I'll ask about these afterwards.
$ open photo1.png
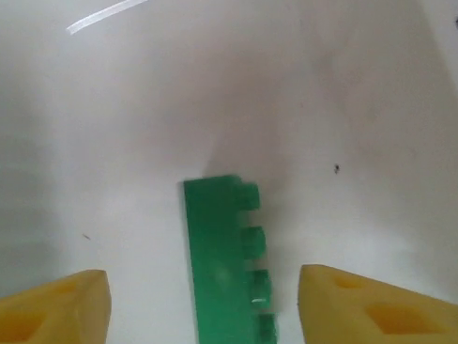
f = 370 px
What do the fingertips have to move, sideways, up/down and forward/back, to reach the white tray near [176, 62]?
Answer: 10 mm left, then 34 mm up, then 97 mm forward
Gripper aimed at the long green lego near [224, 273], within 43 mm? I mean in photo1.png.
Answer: Yes
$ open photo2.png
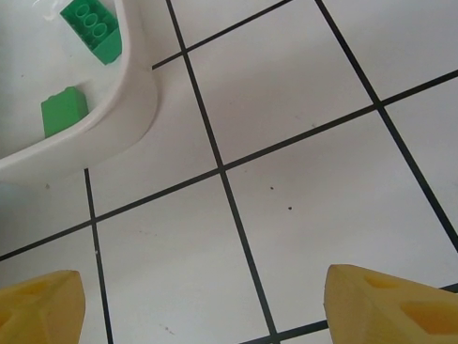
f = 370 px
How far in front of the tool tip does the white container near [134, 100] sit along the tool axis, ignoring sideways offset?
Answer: Approximately 152 mm
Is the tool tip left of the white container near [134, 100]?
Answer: No
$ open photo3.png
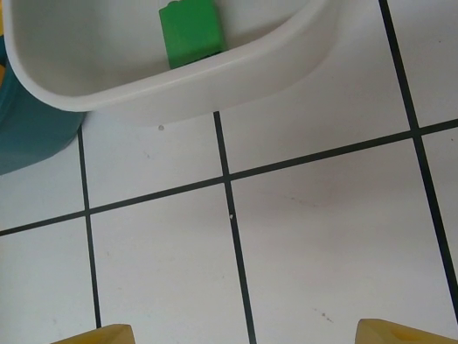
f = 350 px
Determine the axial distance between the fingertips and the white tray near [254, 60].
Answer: Approximately 75 mm
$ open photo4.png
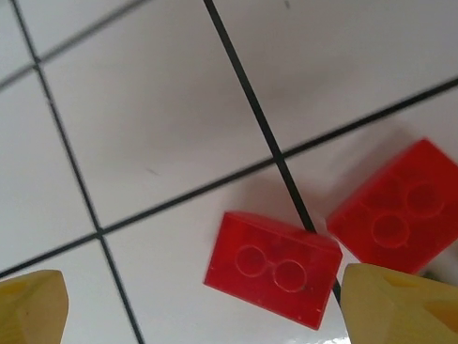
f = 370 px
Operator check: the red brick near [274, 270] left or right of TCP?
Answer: Right
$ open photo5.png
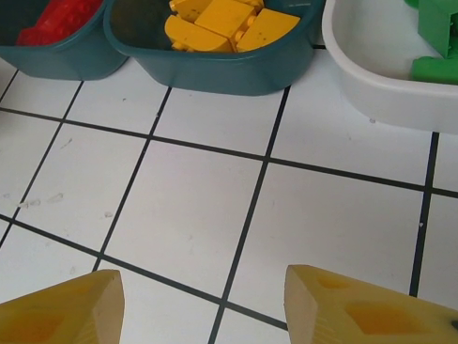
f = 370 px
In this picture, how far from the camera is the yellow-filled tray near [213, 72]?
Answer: Approximately 250 mm
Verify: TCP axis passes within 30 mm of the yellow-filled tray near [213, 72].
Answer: Yes
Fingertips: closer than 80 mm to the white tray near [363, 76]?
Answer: No
